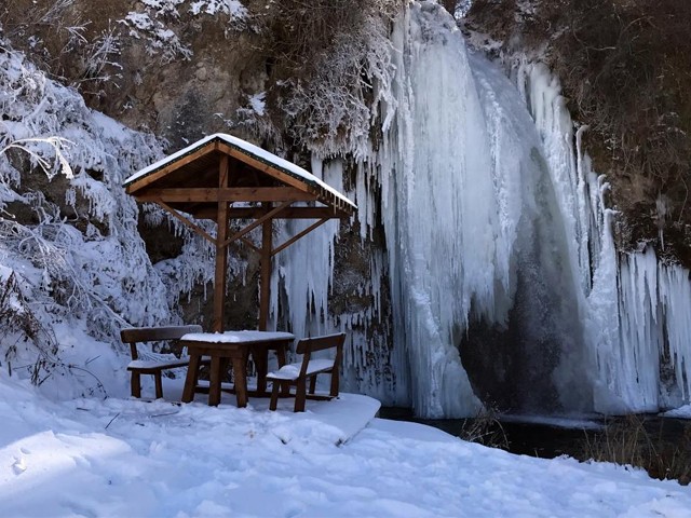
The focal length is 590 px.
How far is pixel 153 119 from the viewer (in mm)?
10461

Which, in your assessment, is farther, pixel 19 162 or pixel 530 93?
pixel 530 93

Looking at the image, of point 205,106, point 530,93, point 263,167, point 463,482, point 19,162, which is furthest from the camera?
point 530,93

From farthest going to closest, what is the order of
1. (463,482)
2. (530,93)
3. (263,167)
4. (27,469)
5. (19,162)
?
(530,93), (19,162), (263,167), (463,482), (27,469)

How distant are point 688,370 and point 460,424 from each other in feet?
17.8

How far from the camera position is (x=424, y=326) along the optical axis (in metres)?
11.5

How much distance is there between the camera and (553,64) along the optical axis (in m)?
13.2

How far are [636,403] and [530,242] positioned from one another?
12.7 feet

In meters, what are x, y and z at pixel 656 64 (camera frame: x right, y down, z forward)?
(6.67, -4.17, 12.70)

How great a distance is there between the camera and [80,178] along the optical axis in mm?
8289

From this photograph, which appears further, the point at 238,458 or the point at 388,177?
the point at 388,177

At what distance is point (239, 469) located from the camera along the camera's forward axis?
4.01 meters

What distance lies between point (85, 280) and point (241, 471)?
490 centimetres

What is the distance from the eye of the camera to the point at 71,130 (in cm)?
842

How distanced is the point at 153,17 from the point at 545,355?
10.3 metres

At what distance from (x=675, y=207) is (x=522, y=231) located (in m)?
3.51

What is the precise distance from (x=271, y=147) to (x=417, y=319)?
4.41 meters

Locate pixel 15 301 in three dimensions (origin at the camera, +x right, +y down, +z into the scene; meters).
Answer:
(-3.21, 0.42, 5.78)

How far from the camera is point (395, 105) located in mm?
11938

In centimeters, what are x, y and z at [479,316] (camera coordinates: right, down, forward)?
(285, 122, 1259)

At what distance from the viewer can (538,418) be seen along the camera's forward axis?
11938 mm

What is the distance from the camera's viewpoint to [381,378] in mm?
13789

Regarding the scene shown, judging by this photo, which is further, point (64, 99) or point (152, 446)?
point (64, 99)
